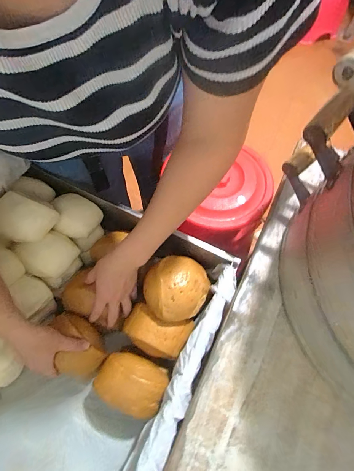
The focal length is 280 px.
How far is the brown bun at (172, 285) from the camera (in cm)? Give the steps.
Edge pixels: (176, 255), (176, 323)
True size ≈ 12.0 cm
Apparent size = 323 - 255 = 68 px
Depth = focal length * true size / apparent size = 280 * 12.0 / 68 = 49.4 cm
